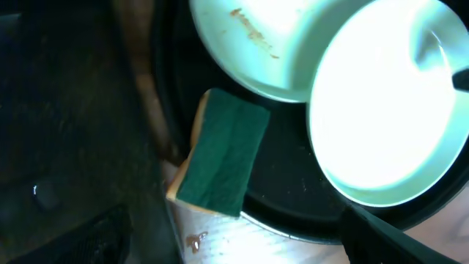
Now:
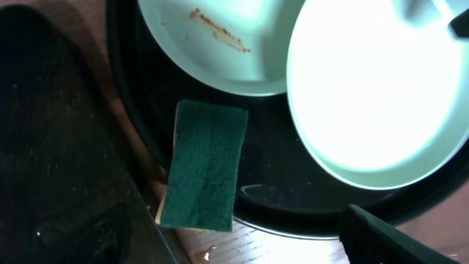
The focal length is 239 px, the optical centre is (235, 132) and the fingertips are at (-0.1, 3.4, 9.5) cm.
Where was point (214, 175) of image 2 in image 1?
[229, 164]
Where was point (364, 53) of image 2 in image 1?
[377, 83]
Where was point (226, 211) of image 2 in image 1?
[237, 197]
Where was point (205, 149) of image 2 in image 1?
[226, 139]
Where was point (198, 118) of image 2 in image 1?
[225, 108]
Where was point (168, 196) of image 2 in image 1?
[188, 173]
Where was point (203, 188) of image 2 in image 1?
[217, 174]
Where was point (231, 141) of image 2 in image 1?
[250, 135]
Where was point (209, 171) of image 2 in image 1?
[225, 160]
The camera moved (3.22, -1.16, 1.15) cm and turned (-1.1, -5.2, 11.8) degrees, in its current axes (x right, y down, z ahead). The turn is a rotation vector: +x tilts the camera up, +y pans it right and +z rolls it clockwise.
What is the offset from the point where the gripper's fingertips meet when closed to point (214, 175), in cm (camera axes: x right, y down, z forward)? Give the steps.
Same point in image 1: (229, 164)
Lens distortion: small
Without the rotation = (229, 164) rotated by (1.1, 5.2, -11.8) degrees = (257, 158)
Shift in x = 257 - 214 = 43 px
Pixels from centre = 257 - 235 = 22 px
Depth = (focal length × move right - pixels from centre × move ahead) / shift = (239 × 3.22 - 22 × 1.15) / 43 = (769.58 - 25.3) / 43 = 744.28 / 43 = 17.3 cm
Right of the camera = (x - centre x) × depth / focal length = (214 - 235) × 17.3 / 239 = -1.5 cm
Down from the camera = (y - centre y) × depth / focal length = (175 - 132) × 17.3 / 239 = 3.1 cm
From the fingertips = (right, down, depth) - fingertips = (-1.5, 3.1, 17.3) - (-0.1, 3.4, 9.5) = (-1.4, -0.3, 7.8) cm
Would the fingertips close on that exact spot? no
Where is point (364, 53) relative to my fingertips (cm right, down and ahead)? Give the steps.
Same point in image 1: (377, 83)
Lens distortion: small
Without the rotation = (377, 83) rotated by (1.1, 5.2, -11.8) degrees = (394, 43)
Shift in x = 394 - 364 = 30 px
Pixels from centre = 394 - 235 = 159 px
Depth = (focal length × move right - pixels from centre × move ahead) / shift = (239 × 3.22 - 159 × 1.15) / 30 = (769.58 - 182.85) / 30 = 586.73 / 30 = 19.6 cm
Right of the camera ≈ 10.7 cm
Down from the camera ≈ -6.6 cm
From the fingertips = (right, down, depth) - fingertips = (10.7, -6.6, 19.6) - (-0.1, 3.4, 9.5) = (10.8, -10.0, 10.1) cm
Would the fingertips close on that exact spot? no
